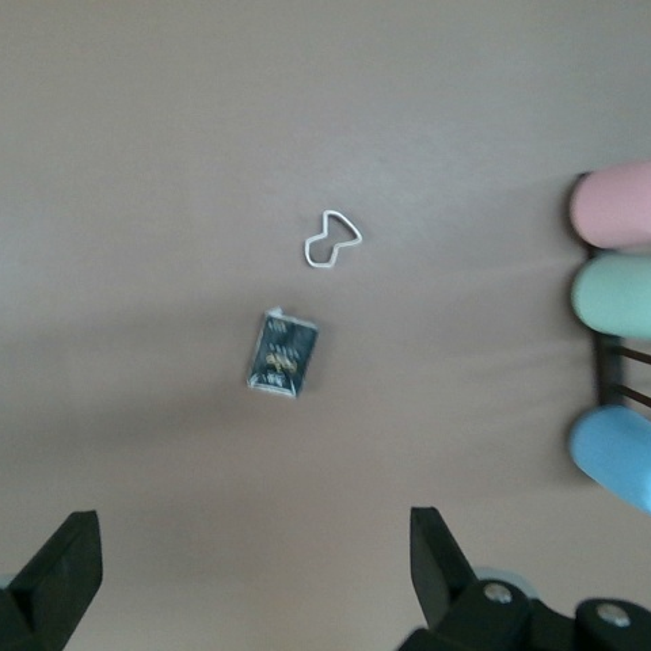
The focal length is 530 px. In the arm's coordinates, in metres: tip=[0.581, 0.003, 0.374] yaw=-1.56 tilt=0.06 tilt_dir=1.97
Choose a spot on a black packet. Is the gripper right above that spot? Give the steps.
Black packet: pixel (285, 342)
Spot straight below the gripper: (295, 337)
Error right in the image ≈ -0.010 m
Error up in the image ≈ -0.005 m
Image right, in the arm's axes = (cos(yaw), sin(yaw)) = (cos(-1.56), sin(-1.56)) = (0.011, -1.000)
Image up, in the arm's axes = (-sin(yaw), cos(yaw)) = (1.000, 0.011)
Move = error right × image right + error up × image up = -0.010 × (0.011, -1.000) + (-0.005) × (1.000, 0.011) = (-0.005, 0.010) m
New position = tip + move = (0.581, 0.003) + (-0.005, 0.010) = (0.576, 0.013) m
Length of the move = √((-0.005)² + 0.010²) = 0.011 m
Lined up (within 0.02 m)? 0.011 < 0.02, so yes
